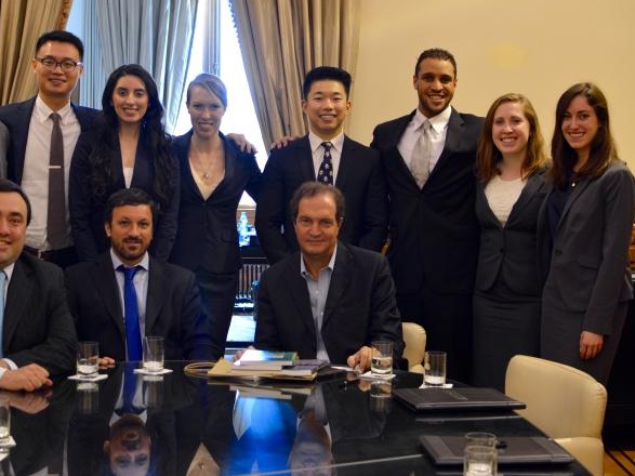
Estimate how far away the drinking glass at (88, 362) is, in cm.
266.0
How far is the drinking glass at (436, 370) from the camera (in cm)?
256.6
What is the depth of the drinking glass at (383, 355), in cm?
266.6
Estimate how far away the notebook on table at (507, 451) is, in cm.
191.0
